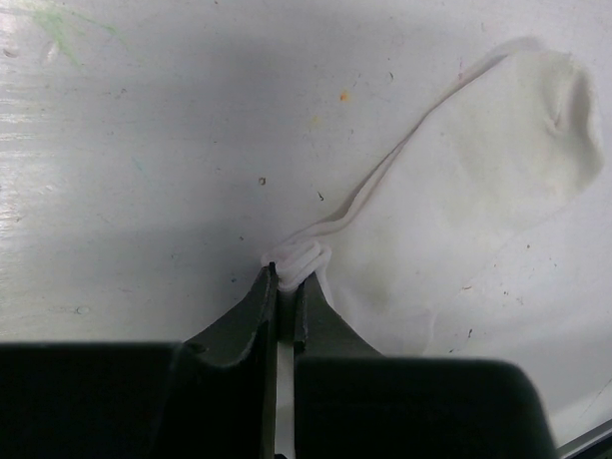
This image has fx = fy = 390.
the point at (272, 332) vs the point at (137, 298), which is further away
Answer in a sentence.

It's the point at (137, 298).

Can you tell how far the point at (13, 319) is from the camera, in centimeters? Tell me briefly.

12.2 centimeters or so.

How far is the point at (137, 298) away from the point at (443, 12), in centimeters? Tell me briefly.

Looks like 15.8 centimeters.

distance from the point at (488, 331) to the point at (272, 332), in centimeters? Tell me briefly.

20.8 centimeters

